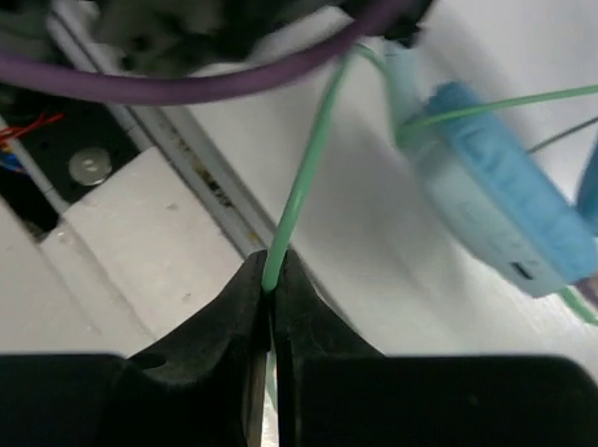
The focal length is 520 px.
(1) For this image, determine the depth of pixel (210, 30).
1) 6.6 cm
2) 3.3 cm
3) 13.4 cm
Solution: 3
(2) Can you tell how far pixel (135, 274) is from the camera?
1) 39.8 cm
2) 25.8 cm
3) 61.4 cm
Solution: 1
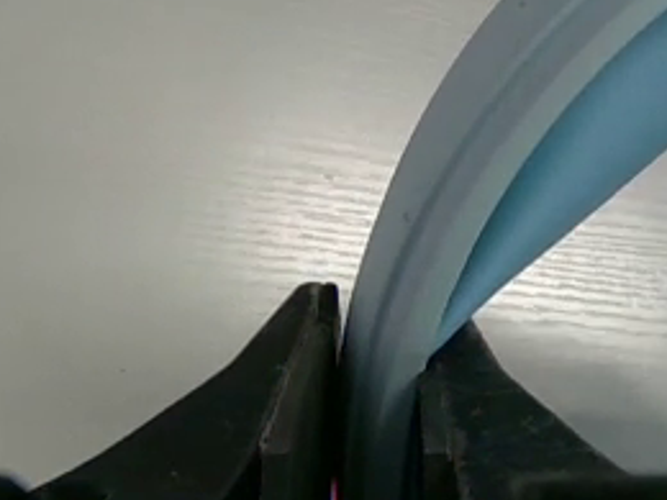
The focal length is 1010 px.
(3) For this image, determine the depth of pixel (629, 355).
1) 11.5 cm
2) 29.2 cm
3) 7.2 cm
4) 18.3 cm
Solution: 2
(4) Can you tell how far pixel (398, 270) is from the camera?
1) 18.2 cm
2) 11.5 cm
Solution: 2
